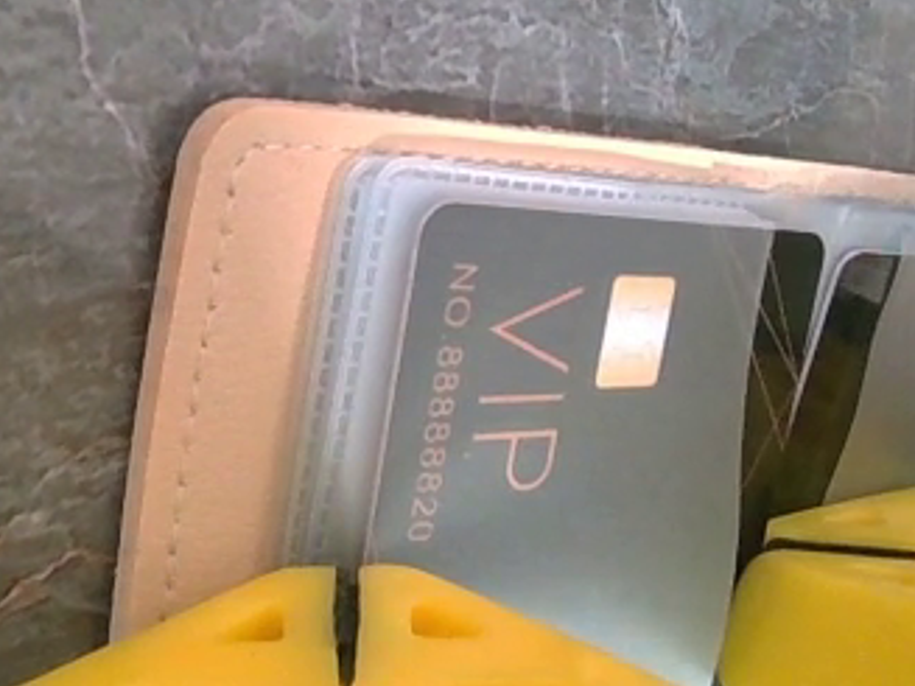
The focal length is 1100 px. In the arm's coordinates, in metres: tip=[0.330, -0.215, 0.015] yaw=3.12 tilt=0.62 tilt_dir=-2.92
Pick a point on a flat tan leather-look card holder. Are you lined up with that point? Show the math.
Flat tan leather-look card holder: at (211, 387)
Spot straight below the gripper: (298, 581)
Error right in the picture ≈ -0.010 m
Error up in the picture ≈ 0.024 m
Picture right, in the arm's axes = (cos(yaw), sin(yaw)) = (cos(3.12), sin(3.12)) = (-1.000, 0.022)
Picture up, in the arm's axes = (-sin(yaw), cos(yaw)) = (-0.022, -1.000)
Move = error right · picture right + error up · picture up = -0.010 · (-1.000, 0.022) + 0.024 · (-0.022, -1.000) = (0.009, -0.024) m
Target = tip + move = (0.330, -0.215) + (0.009, -0.024) = (0.339, -0.239) m
Distance to move = √(0.009² + (-0.024)²) = 0.026 m
Lined up (within 0.02 m)? 0.026 ≥ 0.02, so no
